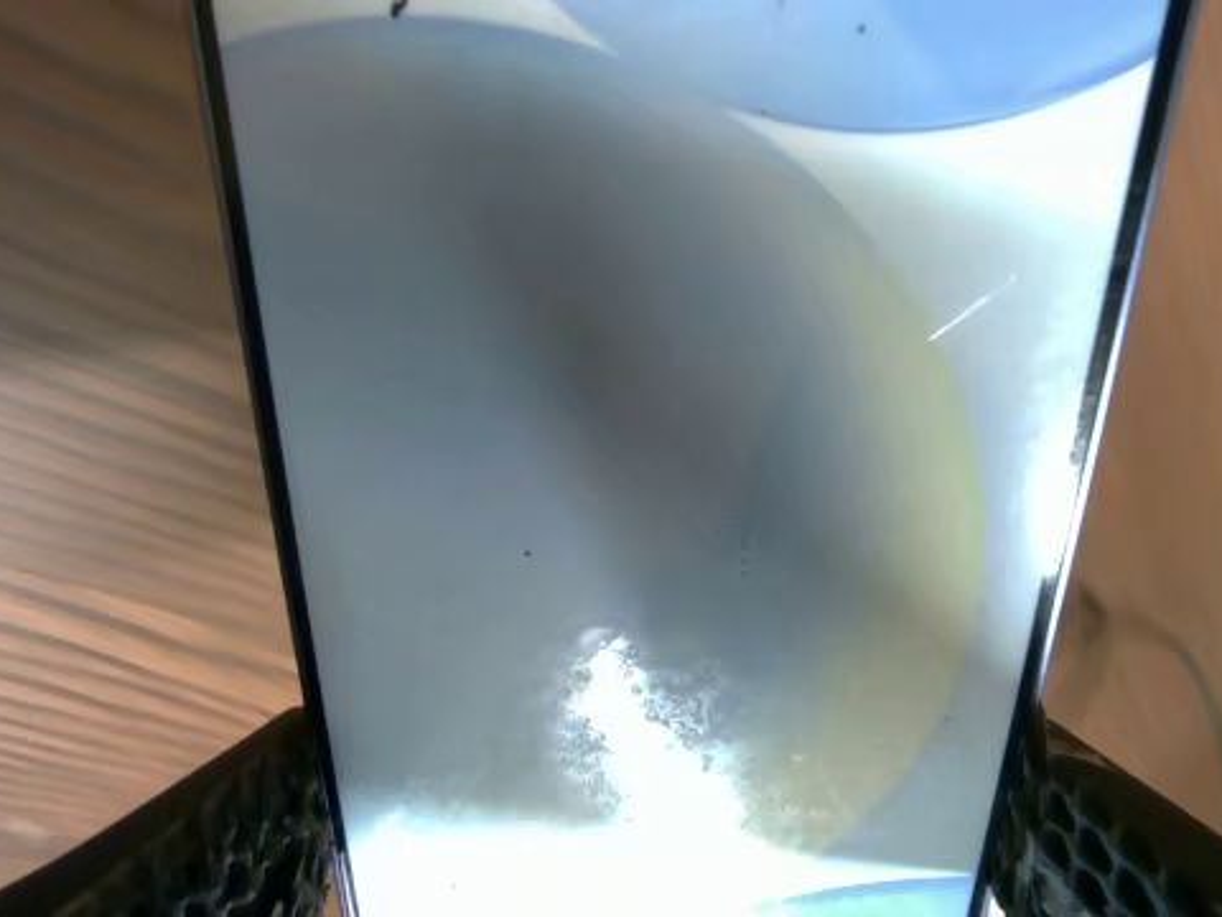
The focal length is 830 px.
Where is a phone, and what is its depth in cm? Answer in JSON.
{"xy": [688, 255], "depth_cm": 7.1}
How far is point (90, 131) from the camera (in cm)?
13.3
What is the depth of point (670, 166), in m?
0.068
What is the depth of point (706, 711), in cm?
8.7
